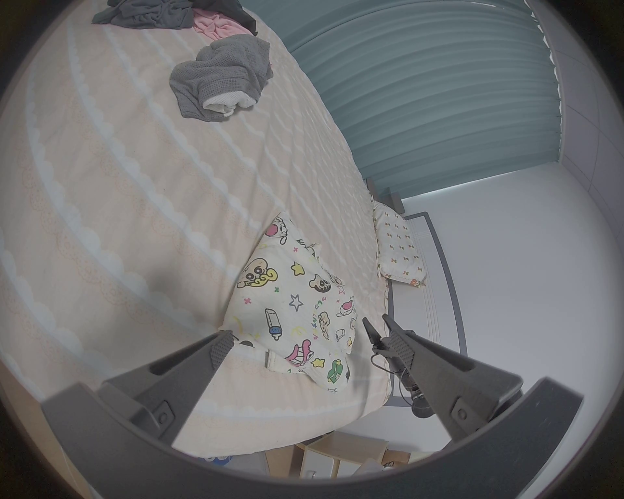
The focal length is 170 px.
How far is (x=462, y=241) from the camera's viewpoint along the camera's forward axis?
100.6 cm

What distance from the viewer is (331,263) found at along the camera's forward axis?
430 mm

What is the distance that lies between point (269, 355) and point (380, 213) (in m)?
1.233

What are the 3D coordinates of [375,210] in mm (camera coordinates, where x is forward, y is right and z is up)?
(1232, 504, 306)

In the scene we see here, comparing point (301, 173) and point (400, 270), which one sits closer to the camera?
point (301, 173)

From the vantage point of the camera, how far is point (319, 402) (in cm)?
26.0

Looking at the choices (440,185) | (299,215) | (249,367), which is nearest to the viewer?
(249,367)

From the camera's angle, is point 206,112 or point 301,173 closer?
point 206,112

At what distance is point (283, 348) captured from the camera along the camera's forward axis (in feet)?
0.587

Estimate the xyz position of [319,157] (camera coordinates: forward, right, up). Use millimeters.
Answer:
(537, 31, 318)

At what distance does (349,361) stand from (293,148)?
0.583 metres

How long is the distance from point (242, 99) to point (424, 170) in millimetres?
1742

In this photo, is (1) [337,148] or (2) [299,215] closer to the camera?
(2) [299,215]

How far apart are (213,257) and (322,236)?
28.2 centimetres

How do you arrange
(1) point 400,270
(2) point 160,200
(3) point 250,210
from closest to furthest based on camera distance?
(2) point 160,200 → (3) point 250,210 → (1) point 400,270

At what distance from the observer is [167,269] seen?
5.08 inches

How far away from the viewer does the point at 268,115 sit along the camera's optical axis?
0.316 m

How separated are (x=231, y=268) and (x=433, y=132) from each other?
1739 millimetres

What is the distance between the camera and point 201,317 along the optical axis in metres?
0.147

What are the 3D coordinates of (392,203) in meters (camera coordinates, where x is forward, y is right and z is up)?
(1.497, 0.793, 0.445)

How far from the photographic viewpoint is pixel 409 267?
99.1cm

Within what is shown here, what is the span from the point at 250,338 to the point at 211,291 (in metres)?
0.066

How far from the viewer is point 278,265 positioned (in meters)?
0.210
